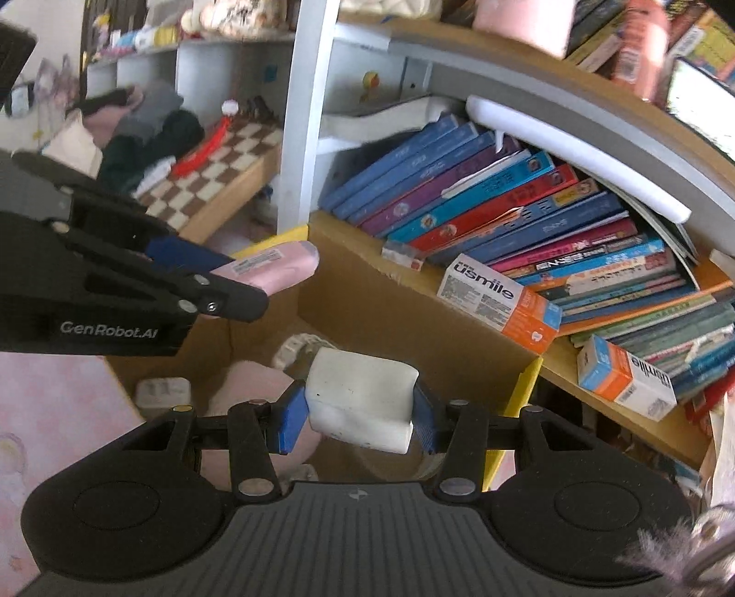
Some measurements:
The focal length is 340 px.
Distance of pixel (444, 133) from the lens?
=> about 35.6cm
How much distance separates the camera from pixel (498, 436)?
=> about 8.5cm
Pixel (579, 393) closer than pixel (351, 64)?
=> yep
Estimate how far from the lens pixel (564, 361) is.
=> about 34.5cm
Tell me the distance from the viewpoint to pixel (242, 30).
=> about 31.7cm
